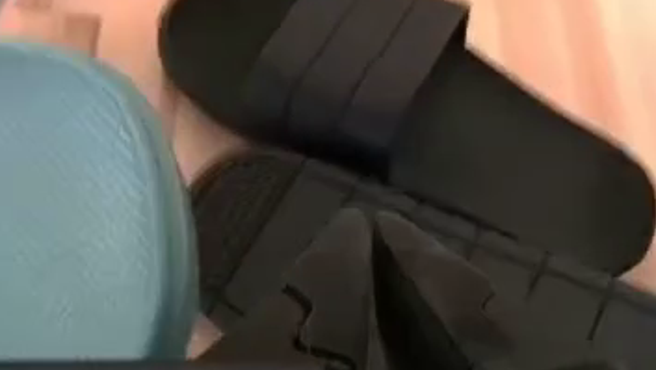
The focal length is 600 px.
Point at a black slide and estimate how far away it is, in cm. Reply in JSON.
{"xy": [320, 58], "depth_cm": 29.5}
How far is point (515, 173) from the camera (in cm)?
29.4
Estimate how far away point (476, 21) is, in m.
0.359
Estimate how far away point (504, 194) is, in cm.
28.9
